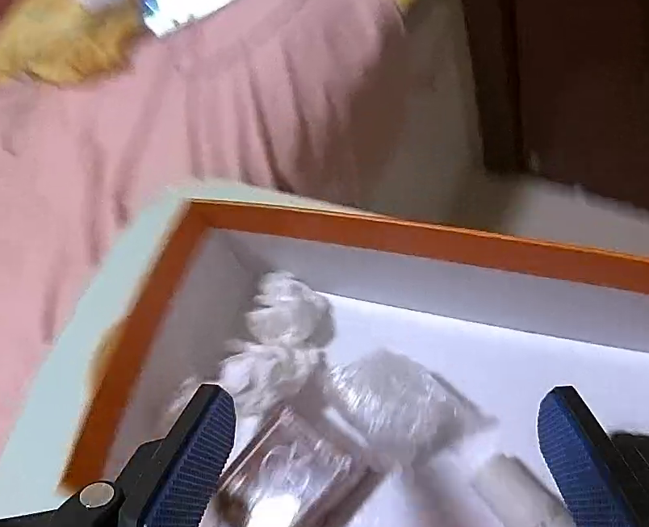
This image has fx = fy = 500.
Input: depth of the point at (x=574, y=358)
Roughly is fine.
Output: about 17 cm
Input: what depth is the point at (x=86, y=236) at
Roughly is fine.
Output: about 46 cm
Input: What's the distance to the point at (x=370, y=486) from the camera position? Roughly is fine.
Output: about 18 cm
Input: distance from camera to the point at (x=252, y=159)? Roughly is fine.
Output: about 45 cm
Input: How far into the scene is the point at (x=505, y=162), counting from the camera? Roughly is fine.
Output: about 87 cm
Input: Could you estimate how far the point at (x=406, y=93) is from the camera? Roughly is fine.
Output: about 60 cm
